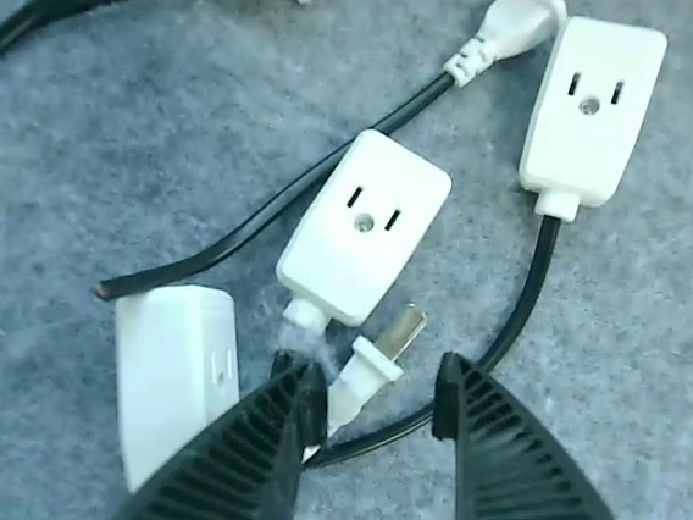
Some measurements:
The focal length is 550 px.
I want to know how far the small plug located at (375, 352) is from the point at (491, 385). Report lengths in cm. ~3.7 cm
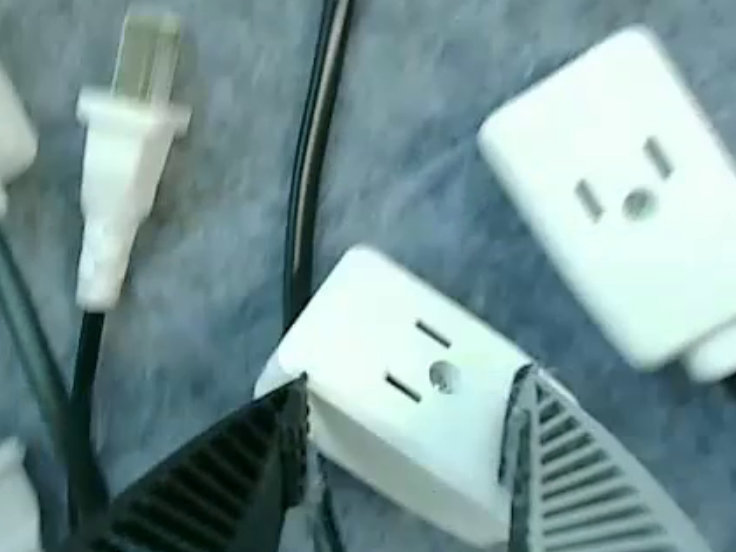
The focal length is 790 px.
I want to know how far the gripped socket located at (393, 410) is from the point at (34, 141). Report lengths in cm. ~8.0 cm
